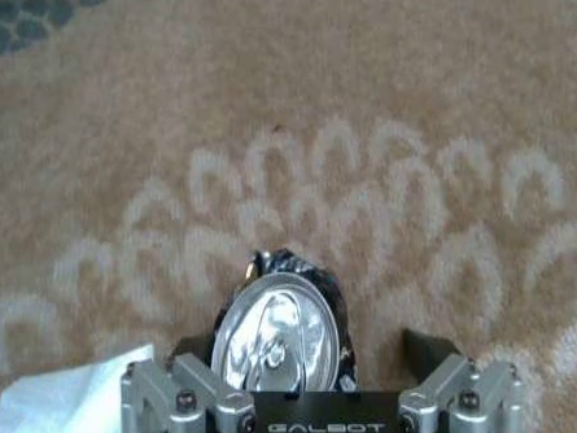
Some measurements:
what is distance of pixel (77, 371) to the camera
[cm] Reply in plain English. Seen from the camera, pixel (77, 371) lies at a depth of 19.3 cm.
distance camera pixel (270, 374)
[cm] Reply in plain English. Pixel (270, 374) appears at a camera distance of 17.4 cm.
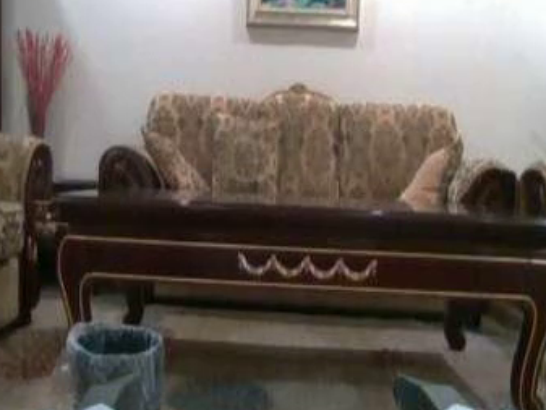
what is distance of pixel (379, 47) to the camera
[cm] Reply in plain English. Seen from the camera, pixel (379, 47) lies at a depth of 363.6 cm.
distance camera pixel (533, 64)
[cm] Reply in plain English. Pixel (533, 64) appears at a camera distance of 362.7 cm.
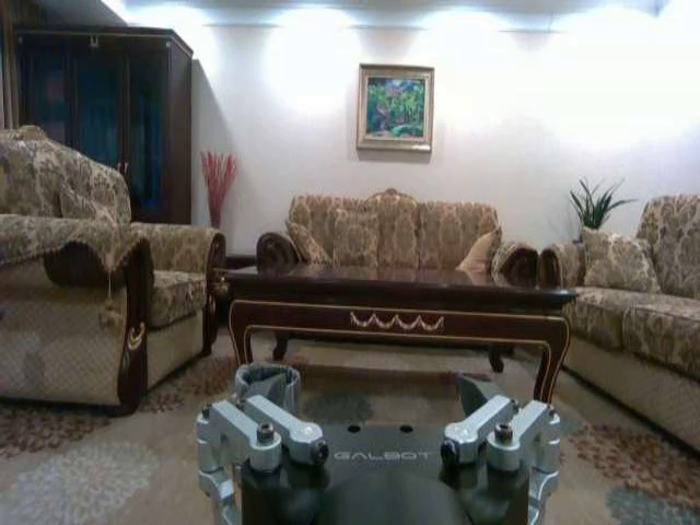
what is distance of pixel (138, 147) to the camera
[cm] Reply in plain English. Seen from the camera, pixel (138, 147) lies at a depth of 339.7 cm.
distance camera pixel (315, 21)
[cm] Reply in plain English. Pixel (315, 21) appears at a camera distance of 358.7 cm.
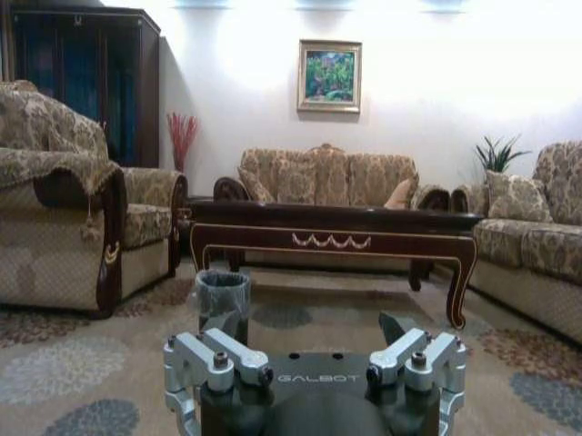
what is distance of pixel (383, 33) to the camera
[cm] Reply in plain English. Seen from the camera, pixel (383, 33) lies at a depth of 351.1 cm.
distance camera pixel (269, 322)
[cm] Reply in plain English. Pixel (269, 322) appears at a camera distance of 164.7 cm.
